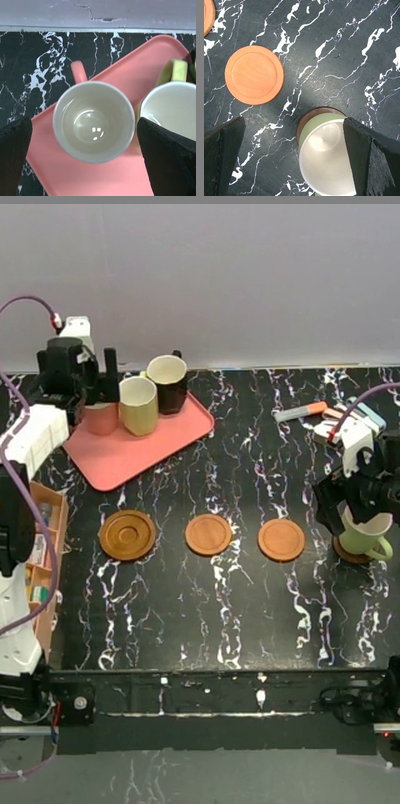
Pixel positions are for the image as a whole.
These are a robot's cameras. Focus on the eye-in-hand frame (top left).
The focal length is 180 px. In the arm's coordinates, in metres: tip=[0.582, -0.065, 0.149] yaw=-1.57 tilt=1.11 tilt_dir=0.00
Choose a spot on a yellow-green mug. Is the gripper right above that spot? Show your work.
Yellow-green mug: pixel (182, 114)
Spot straight below the gripper: (84, 129)
Gap right in the picture ≈ 0.105 m
Gap up in the picture ≈ 0.011 m
Picture right, in the arm's axes = (cos(yaw), sin(yaw)) = (cos(-1.57), sin(-1.57)) = (0.001, -1.000)
Picture up, in the arm's axes = (-sin(yaw), cos(yaw)) = (1.000, 0.001)
Move = gap right · picture right + gap up · picture up = 0.105 · (0.001, -1.000) + 0.011 · (1.000, 0.001) = (0.011, -0.105) m
Goal = tip + move = (0.582, -0.065) + (0.011, -0.105) = (0.593, -0.170) m
Distance to move = √(0.011² + (-0.105)²) = 0.106 m
Lined up (within 0.02 m)? 0.106 ≥ 0.02, so no
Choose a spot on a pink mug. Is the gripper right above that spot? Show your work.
Pink mug: pixel (93, 134)
Spot straight below the gripper: (84, 129)
Gap right in the picture ≈ 0.014 m
Gap up in the picture ≈ -0.007 m
Picture right, in the arm's axes = (cos(yaw), sin(yaw)) = (cos(-1.57), sin(-1.57)) = (0.001, -1.000)
Picture up, in the arm's axes = (-sin(yaw), cos(yaw)) = (1.000, 0.001)
Move = gap right · picture right + gap up · picture up = 0.014 · (0.001, -1.000) + (-0.007) · (1.000, 0.001) = (-0.007, -0.014) m
Goal = tip + move = (0.582, -0.065) + (-0.007, -0.014) = (0.575, -0.079) m
Distance to move = √((-0.007)² + (-0.014)²) = 0.016 m
Lined up (within 0.02 m)? 0.016 < 0.02, so yes
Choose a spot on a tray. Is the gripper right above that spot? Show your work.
Tray: pixel (128, 77)
Spot straight below the gripper: (84, 129)
Gap right in the picture ≈ 0.073 m
Gap up in the picture ≈ 0.086 m
Picture right, in the arm's axes = (cos(yaw), sin(yaw)) = (cos(-1.57), sin(-1.57)) = (0.001, -1.000)
Picture up, in the arm's axes = (-sin(yaw), cos(yaw)) = (1.000, 0.001)
Move = gap right · picture right + gap up · picture up = 0.073 · (0.001, -1.000) + 0.086 · (1.000, 0.001) = (0.086, -0.073) m
Goal = tip + move = (0.582, -0.065) + (0.086, -0.073) = (0.668, -0.138) m
Distance to move = √(0.086² + (-0.073)²) = 0.113 m
Lined up (within 0.02 m)? 0.113 ≥ 0.02, so no
